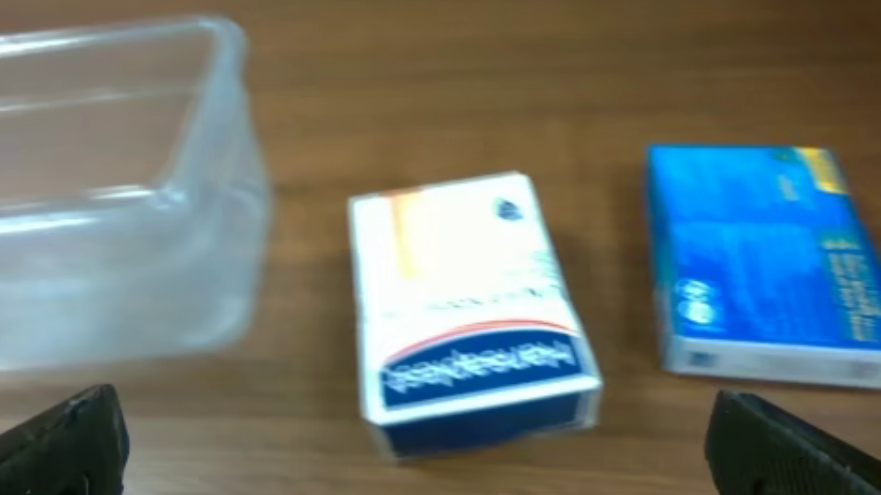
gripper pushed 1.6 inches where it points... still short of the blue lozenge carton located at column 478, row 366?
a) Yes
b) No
a
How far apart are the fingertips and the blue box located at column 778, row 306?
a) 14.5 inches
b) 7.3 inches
b
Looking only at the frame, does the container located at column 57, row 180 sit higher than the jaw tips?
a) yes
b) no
a
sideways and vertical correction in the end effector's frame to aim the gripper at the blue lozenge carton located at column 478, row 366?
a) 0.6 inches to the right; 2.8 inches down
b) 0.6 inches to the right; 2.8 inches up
a
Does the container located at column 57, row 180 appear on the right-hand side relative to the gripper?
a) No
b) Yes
a
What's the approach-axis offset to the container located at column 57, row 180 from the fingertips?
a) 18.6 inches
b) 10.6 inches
b
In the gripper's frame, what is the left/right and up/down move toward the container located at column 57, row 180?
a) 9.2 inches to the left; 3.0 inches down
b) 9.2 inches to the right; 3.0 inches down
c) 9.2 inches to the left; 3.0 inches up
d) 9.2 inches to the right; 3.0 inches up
a
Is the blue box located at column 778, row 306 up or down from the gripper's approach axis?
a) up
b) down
b
